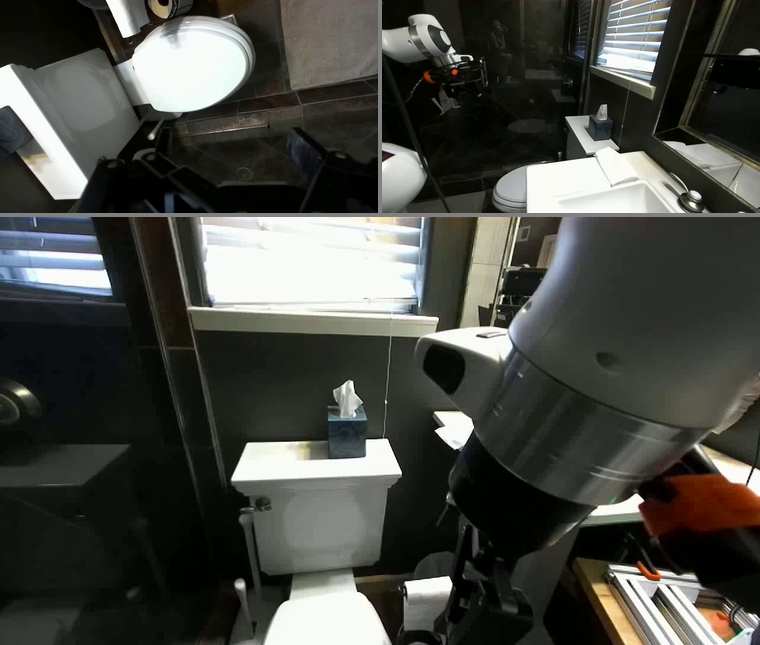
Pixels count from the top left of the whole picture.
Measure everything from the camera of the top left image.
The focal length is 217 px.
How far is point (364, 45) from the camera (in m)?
0.89
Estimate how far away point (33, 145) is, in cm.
66.9
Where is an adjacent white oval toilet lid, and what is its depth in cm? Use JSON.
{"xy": [189, 68], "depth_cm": 83.4}
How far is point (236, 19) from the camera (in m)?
1.05
